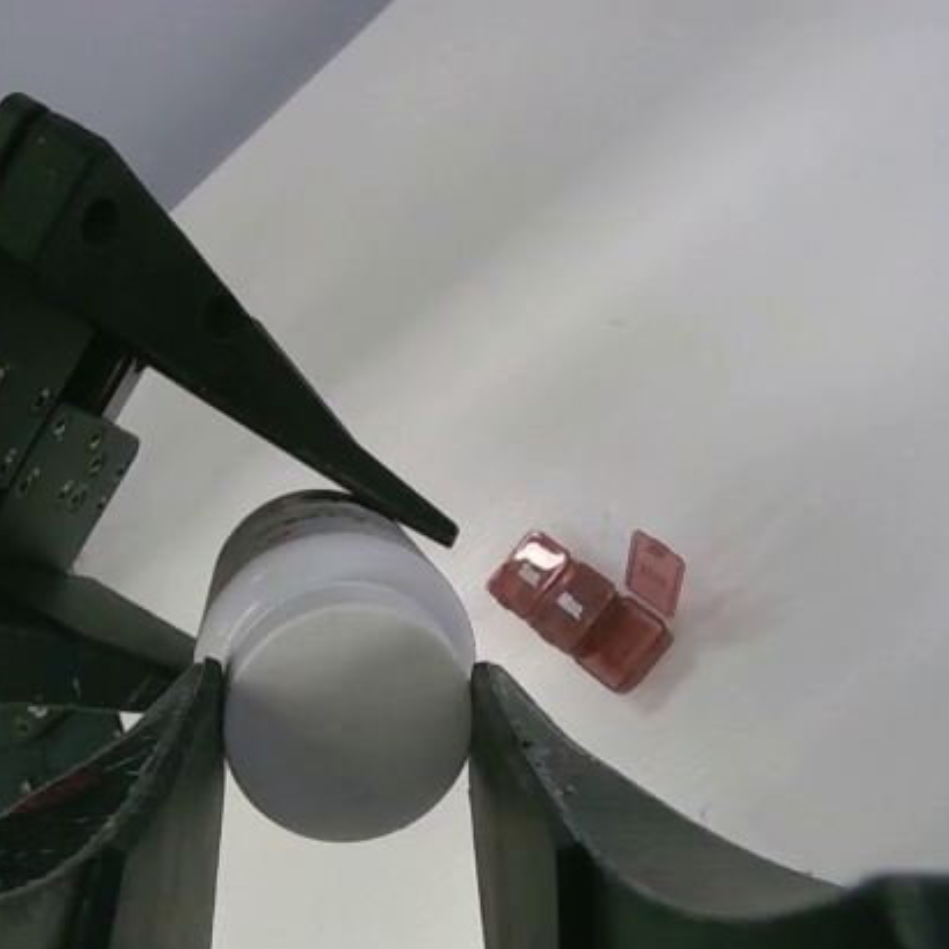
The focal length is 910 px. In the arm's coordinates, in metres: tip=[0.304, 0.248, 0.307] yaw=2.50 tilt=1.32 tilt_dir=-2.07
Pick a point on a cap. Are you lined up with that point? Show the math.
Cap: at (345, 719)
Going straight down, the gripper lands at: (356, 684)
Offset right in the picture ≈ 0.004 m
Offset up in the picture ≈ -0.008 m
Picture right, in the arm's axes = (cos(yaw), sin(yaw)) = (cos(2.50), sin(2.50)) = (-0.801, 0.598)
Picture up, in the arm's axes = (-sin(yaw), cos(yaw)) = (-0.598, -0.801)
Move = offset right · picture right + offset up · picture up = 0.004 · (-0.801, 0.598) + (-0.008) · (-0.598, -0.801) = (0.002, 0.009) m
New position = tip + move = (0.304, 0.248) + (0.002, 0.009) = (0.306, 0.257) m
Distance to move = √(0.002² + 0.009²) = 0.009 m
Lined up (within 0.02 m)? 0.009 < 0.02, so yes
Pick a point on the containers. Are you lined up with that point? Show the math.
Containers: at (587, 606)
Going straight down, the gripper lands at: (356, 684)
Offset right in the picture ≈ -0.024 m, ignoring height (the point only appears right of the landing spot because of the viewpoint)
Offset up in the picture ≈ 0.111 m
Picture right, in the arm's axes = (cos(yaw), sin(yaw)) = (cos(2.50), sin(2.50)) = (-0.801, 0.598)
Picture up, in the arm's axes = (-sin(yaw), cos(yaw)) = (-0.598, -0.801)
Move = offset right · picture right + offset up · picture up = -0.024 · (-0.801, 0.598) + 0.111 · (-0.598, -0.801) = (-0.047, -0.103) m
New position = tip + move = (0.304, 0.248) + (-0.047, -0.103) = (0.257, 0.145) m
Distance to move = √((-0.047)² + (-0.103)²) = 0.113 m
Lined up (within 0.02 m)? 0.113 ≥ 0.02, so no
